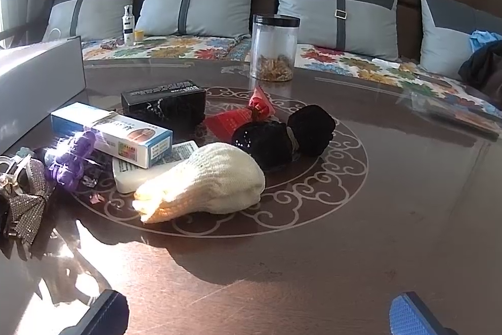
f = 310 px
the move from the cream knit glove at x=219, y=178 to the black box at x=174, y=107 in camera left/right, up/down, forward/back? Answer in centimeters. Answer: left: 6.5 cm / up: 8.8 cm / forward: 10.5 cm
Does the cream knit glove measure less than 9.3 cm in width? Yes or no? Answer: yes
